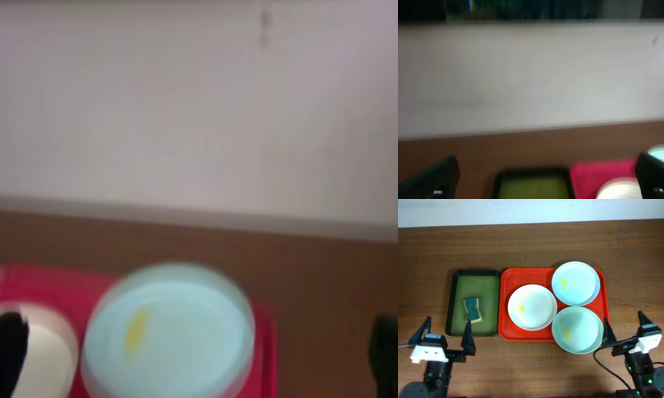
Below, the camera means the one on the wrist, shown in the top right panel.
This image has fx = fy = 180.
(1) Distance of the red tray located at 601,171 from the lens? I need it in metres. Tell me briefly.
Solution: The red tray located at 601,171 is at a depth of 0.480 m.
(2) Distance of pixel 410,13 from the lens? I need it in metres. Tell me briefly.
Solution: Pixel 410,13 is at a depth of 0.609 m.
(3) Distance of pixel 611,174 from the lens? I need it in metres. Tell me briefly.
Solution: Pixel 611,174 is at a depth of 0.467 m.
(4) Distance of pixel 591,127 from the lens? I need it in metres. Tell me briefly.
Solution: Pixel 591,127 is at a depth of 0.688 m.
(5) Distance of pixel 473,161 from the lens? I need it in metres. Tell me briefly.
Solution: Pixel 473,161 is at a depth of 0.556 m.
